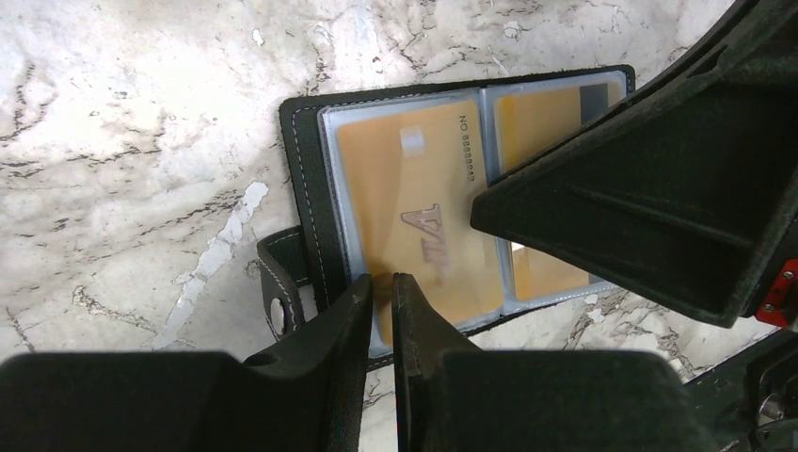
how far ahead along the gripper direction is the gold credit card seen at (414, 179)
Roughly is fine. Tell me briefly.
Answer: That'd be 3 cm.
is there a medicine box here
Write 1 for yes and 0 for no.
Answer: 0
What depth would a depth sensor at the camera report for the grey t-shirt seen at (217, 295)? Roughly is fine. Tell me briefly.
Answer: There isn't a grey t-shirt in this view.
